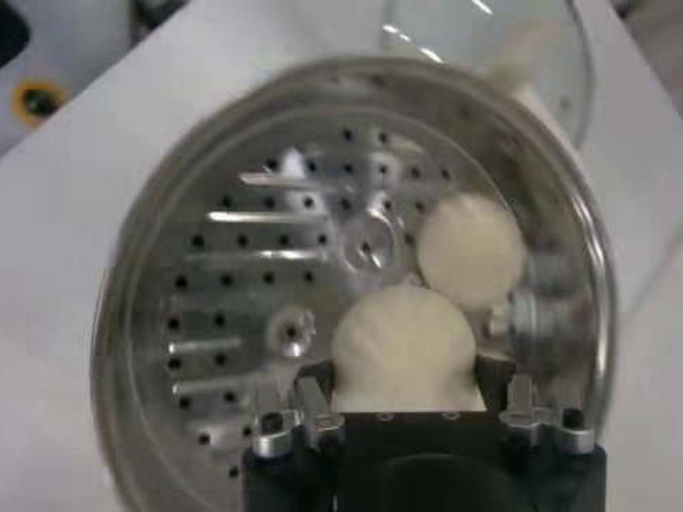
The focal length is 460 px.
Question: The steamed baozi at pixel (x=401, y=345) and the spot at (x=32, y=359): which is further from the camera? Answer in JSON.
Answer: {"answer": "spot at (x=32, y=359)"}

